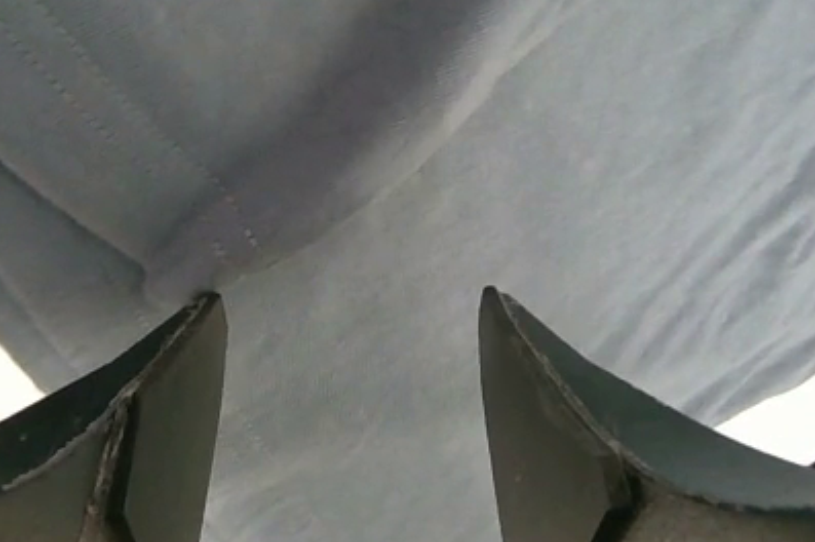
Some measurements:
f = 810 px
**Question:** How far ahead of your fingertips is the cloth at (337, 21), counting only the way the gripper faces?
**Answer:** 0.036 meters

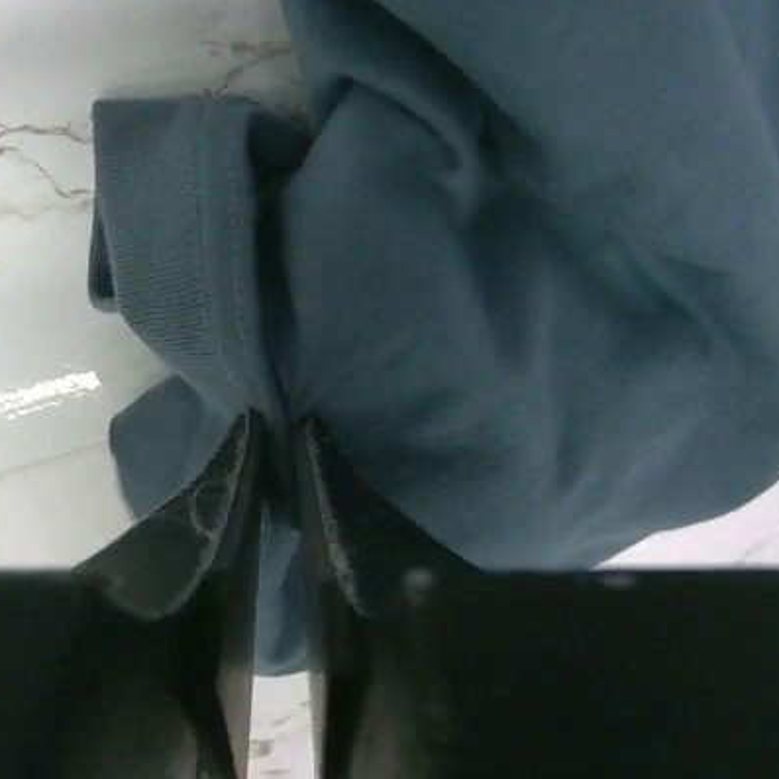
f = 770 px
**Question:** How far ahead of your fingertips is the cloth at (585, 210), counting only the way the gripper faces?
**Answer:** 0.027 meters

